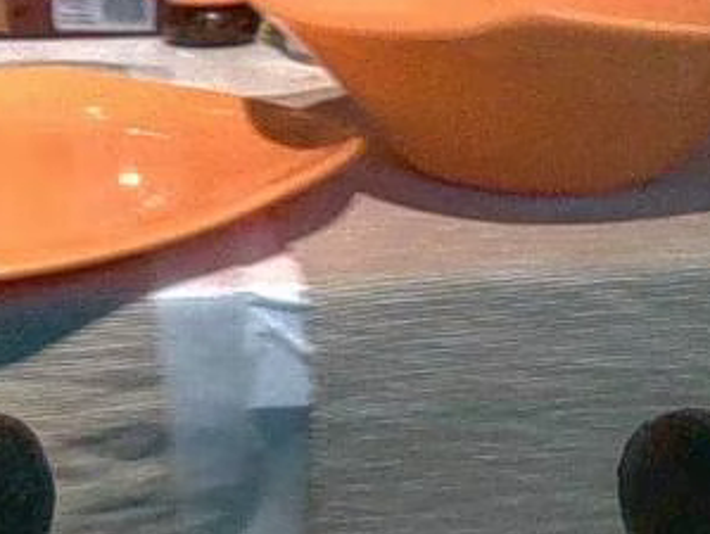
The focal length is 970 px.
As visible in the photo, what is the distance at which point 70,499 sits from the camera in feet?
0.81

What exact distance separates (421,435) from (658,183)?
0.398 ft

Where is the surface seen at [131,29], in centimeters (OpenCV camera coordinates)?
(-14.3, -15.0, 62.2)

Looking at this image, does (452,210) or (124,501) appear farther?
(452,210)

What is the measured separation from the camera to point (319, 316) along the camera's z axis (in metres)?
0.25

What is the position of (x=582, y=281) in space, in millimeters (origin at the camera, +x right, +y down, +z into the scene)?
(59, 4, 259)

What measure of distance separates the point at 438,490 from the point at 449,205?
86 millimetres

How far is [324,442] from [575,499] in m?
0.08

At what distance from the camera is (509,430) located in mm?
273

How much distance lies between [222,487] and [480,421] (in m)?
0.07

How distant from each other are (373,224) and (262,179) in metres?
0.04

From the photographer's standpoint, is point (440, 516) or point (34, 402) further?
point (440, 516)

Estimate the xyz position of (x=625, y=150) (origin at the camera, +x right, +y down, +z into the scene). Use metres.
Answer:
(0.078, -0.033, 0.294)

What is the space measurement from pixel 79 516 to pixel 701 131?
208 millimetres

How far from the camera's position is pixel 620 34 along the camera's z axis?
240 mm

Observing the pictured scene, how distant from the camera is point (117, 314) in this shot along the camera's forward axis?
9.29 inches

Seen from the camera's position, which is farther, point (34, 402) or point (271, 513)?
point (271, 513)

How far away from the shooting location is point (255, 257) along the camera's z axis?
0.26 m

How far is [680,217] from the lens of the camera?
0.29m

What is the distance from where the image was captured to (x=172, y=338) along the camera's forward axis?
240mm

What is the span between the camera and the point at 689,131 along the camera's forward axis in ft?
0.95
